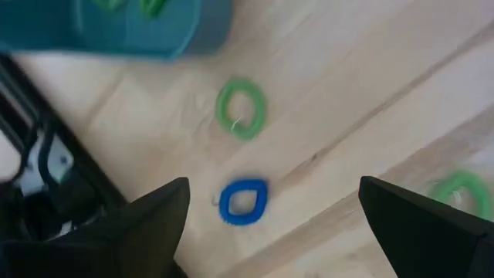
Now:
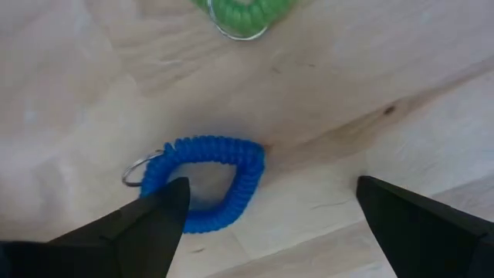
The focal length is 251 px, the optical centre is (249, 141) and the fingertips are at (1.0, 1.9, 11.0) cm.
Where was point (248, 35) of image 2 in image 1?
[250, 139]
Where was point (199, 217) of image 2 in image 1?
[244, 216]
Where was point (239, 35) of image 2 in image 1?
[247, 139]
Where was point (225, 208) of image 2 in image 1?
[255, 211]
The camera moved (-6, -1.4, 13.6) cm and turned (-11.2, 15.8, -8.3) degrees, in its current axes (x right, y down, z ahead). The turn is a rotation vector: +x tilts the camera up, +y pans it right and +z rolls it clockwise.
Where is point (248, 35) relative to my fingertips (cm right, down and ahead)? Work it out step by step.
In image 1: (250, 139)
Lens distortion: small
Corrected for the turn = (250, 139) rotated by (11.2, -15.8, 8.3) degrees = (182, 83)
Shift in x = 182 − 248 = -66 px
Pixels from centre = 182 − 249 = -67 px
Depth = (focal length × move right − pixels from centre × move ahead) / shift = (251 × (-6) − (-67) × 13.6) / (-66) = (-1506 − (-911.2)) / (-66) = -594.8 / (-66) = 9.0 cm
Right of the camera = (x − centre x) × depth / focal length = (248 − 249) × 9.0 / 251 = 0.0 cm
Down from the camera = (y − centre y) × depth / focal length = (35 − 141) × 9.0 / 251 = -3.8 cm
From the fingertips = (right, down, depth) − fingertips = (0.0, -3.8, 9.0) − (1.0, 1.9, 11.0) = (-1.0, -5.7, -2.0) cm
Would the fingertips close on that exact spot? no
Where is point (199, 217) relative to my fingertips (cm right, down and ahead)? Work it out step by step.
In image 1: (244, 216)
Lens distortion: small
Corrected for the turn = (244, 216) rotated by (11.2, -15.8, 8.3) degrees = (167, 161)
Shift in y = 161 − 217 = -56 px
Pixels from centre = 161 − 141 = 20 px
Depth = (focal length × move down − pixels from centre × move ahead) / shift = (251 × (-1.4) − 20 × 13.6) / (-56) = (-351.4 − 272) / (-56) = -623.4 / (-56) = 11.1 cm
Right of the camera = (x − centre x) × depth / focal length = (199 − 249) × 11.1 / 251 = -2.2 cm
Down from the camera = (y − centre y) × depth / focal length = (217 − 141) × 11.1 / 251 = 3.4 cm
From the fingertips = (right, down, depth) − fingertips = (-2.2, 3.4, 11.1) − (1.0, 1.9, 11.0) = (-3.2, 1.5, 0.1) cm
Would the fingertips close on that exact spot? maybe
